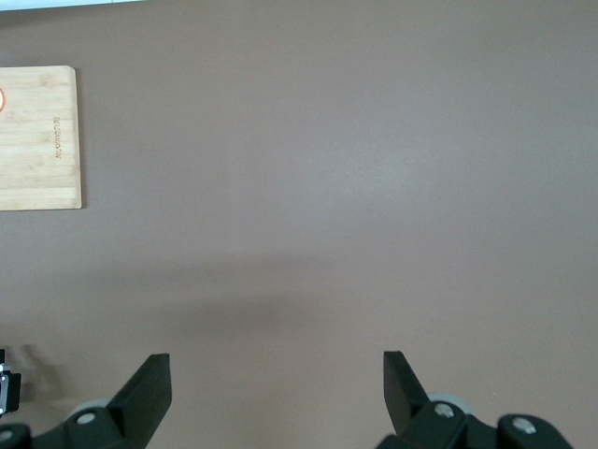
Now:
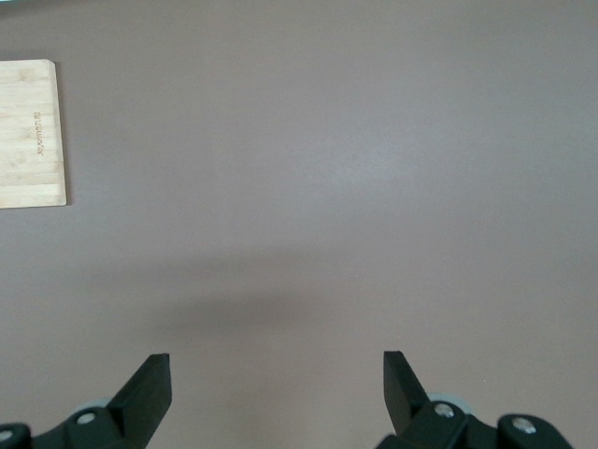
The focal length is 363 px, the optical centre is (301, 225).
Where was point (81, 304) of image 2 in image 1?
[93, 306]
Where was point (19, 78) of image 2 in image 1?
[40, 83]
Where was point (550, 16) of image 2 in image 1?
[564, 32]
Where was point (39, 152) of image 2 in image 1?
[57, 155]
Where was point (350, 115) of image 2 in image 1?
[364, 125]
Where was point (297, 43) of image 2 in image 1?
[313, 54]
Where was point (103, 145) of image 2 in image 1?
[119, 150]
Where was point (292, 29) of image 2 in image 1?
[309, 40]
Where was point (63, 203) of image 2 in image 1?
[78, 206]
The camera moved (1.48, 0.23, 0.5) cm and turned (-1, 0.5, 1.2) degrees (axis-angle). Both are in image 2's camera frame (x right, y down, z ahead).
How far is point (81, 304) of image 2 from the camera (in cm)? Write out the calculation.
Same point in image 1: (93, 306)
Lens distortion: small
Corrected for the turn = (93, 306) rotated by (1, -0.5, -1.2) degrees = (91, 304)
Shift in x = 91 - 81 = 10 px
Pixels from centre = 91 - 301 = -210 px
Depth = (focal length * move right - pixels from centre * move ahead) / shift = (363 * 1.48 - (-210) * 0.5) / 10 = (537.24 - (-105)) / 10 = 642.24 / 10 = 64.2 cm
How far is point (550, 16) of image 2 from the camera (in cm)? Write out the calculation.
Same point in image 1: (564, 32)
Lens distortion: small
Corrected for the turn = (564, 32) rotated by (1, -0.5, -1.2) degrees = (558, 20)
Shift in x = 558 - 550 = 8 px, too small to triangulate
Depth: about 57.7 cm
